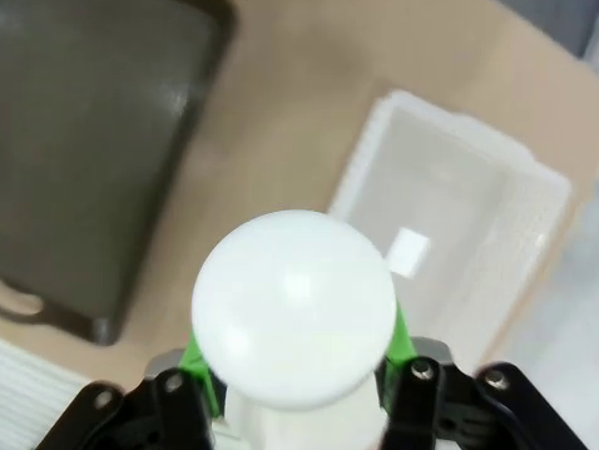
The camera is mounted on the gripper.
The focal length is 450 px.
The camera sees the surface at (171, 89) at a depth of 0.40 m.
Of the surface at (486, 379) and the surface at (567, 401), the shallower in depth is the surface at (486, 379).
Relative to the camera, the surface at (424, 382) sits at a depth of 0.10 m.
In terms of distance to the camera, between the surface at (46, 211) and the surface at (202, 1) the larger belongs to the surface at (46, 211).
The surface at (9, 48) sits 0.37 m from the camera.
